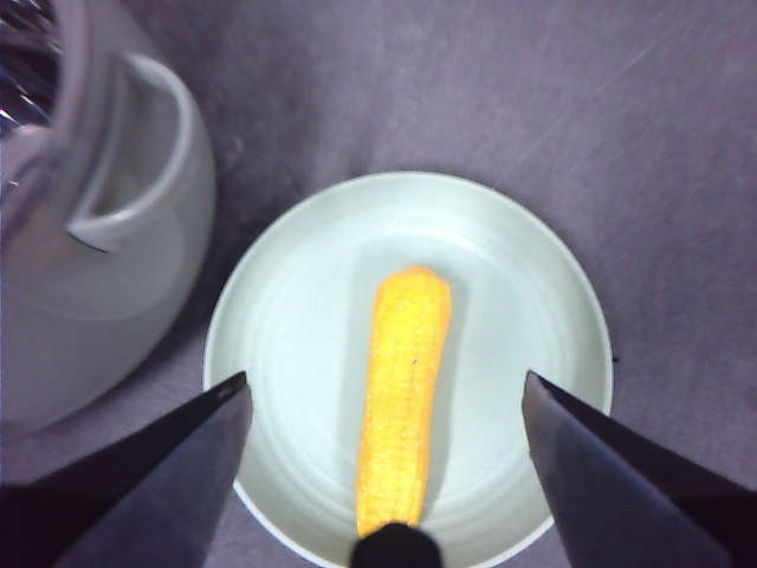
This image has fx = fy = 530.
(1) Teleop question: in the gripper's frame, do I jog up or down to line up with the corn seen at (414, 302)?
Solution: down
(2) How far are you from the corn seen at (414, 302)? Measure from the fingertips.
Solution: 125 mm
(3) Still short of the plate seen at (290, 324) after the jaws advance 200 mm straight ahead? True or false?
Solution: false
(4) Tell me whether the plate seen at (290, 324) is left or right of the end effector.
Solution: left
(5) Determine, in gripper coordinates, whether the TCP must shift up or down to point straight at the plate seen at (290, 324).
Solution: down
